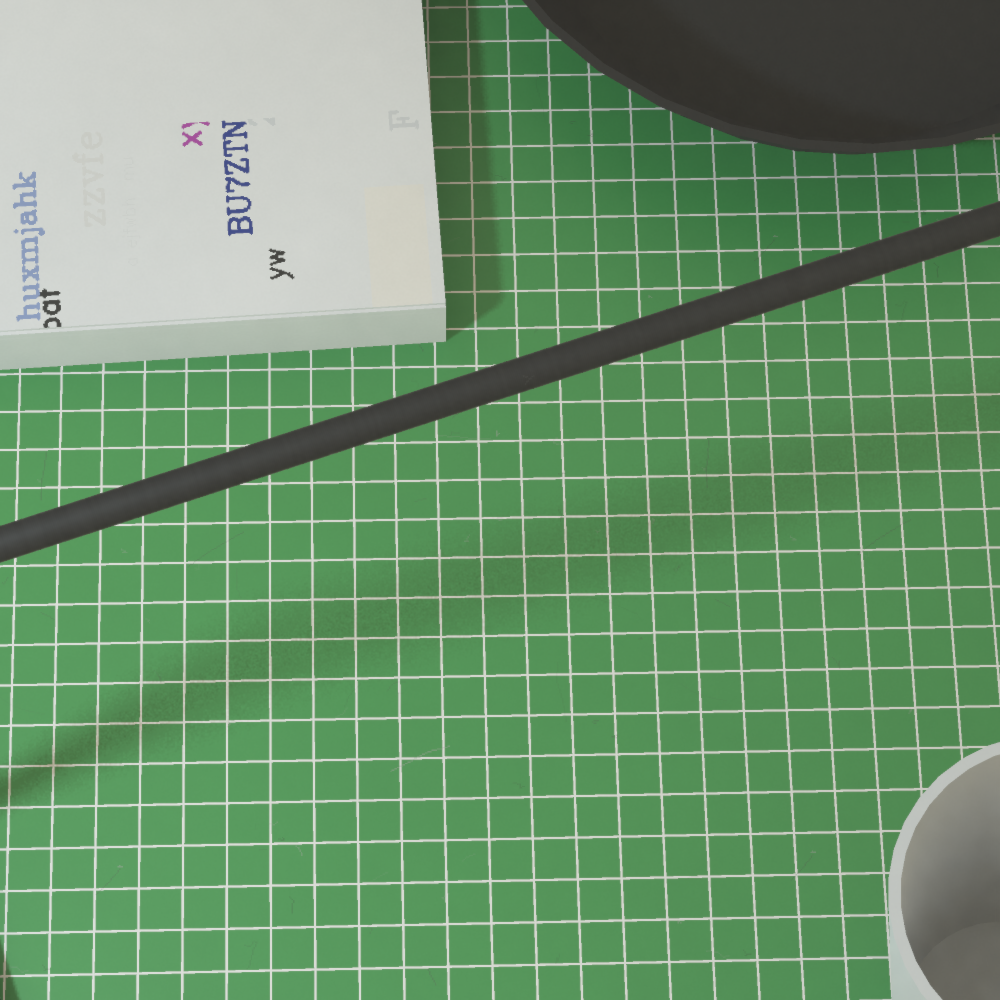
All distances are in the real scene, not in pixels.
Straight-line distance, the spot at pixel (x=100, y=209) to the spot at pixel (x=716, y=217): eighteen centimetres.
The distance separating the spot at pixel (x=641, y=925) and the spot at pixel (x=17, y=757) is roughly eighteen centimetres.
The camera is separated from the spot at pixel (x=17, y=757) by one hundred six centimetres.
